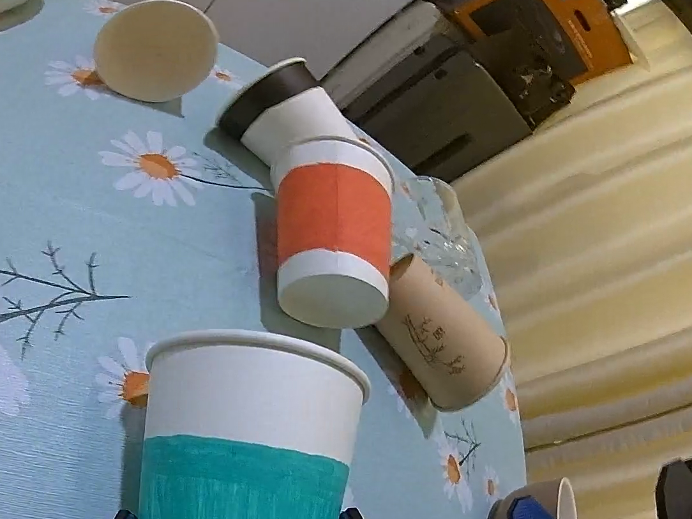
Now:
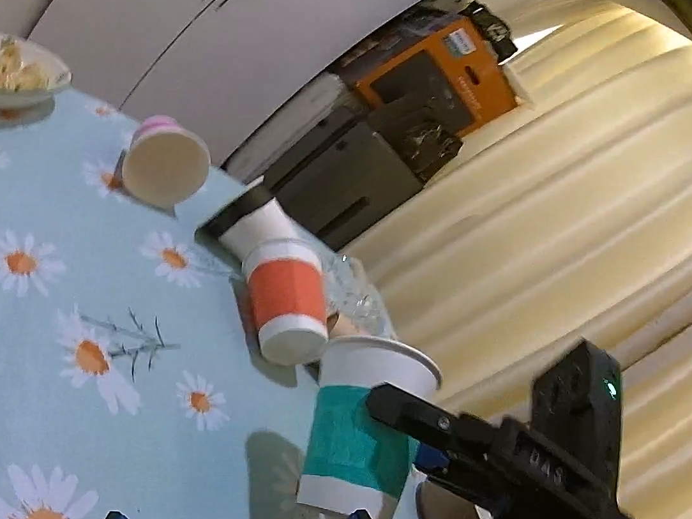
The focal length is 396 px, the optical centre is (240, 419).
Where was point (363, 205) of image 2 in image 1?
[466, 143]
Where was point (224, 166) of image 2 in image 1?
hidden
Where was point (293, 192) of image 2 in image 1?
[388, 119]
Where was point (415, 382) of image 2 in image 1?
moved
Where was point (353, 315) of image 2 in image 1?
[438, 261]
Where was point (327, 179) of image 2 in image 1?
[424, 110]
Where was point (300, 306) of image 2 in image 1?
[344, 239]
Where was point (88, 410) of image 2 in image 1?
out of view
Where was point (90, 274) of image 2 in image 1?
[2, 197]
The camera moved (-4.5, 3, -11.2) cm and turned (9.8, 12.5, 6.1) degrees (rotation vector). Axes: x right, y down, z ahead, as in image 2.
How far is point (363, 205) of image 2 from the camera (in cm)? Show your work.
Same point in image 1: (466, 143)
Lens distortion: too large to triangulate
Depth ≈ 111.8 cm
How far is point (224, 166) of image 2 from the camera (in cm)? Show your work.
Same point in image 1: hidden, so can't triangulate
Depth ≈ 144.7 cm
